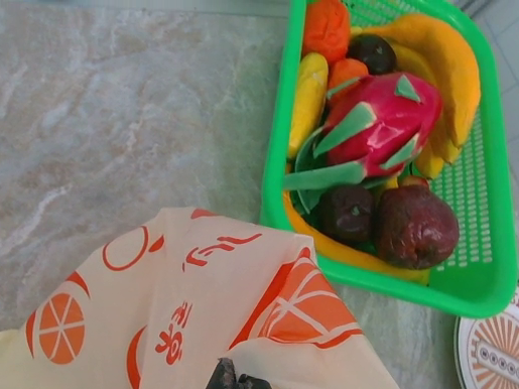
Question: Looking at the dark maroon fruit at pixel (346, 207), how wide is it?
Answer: 1.8in

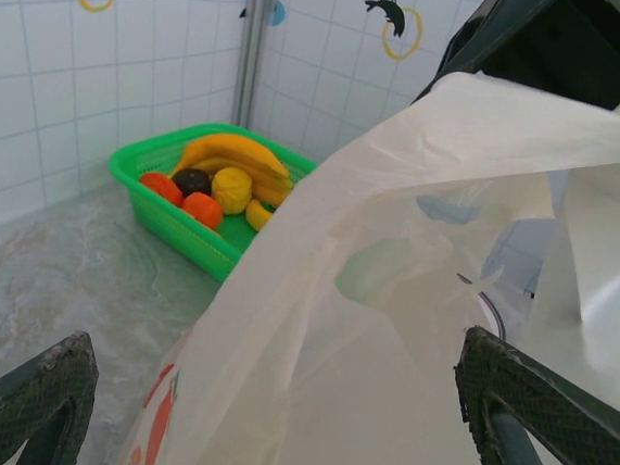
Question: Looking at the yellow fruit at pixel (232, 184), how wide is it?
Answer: 2.4in

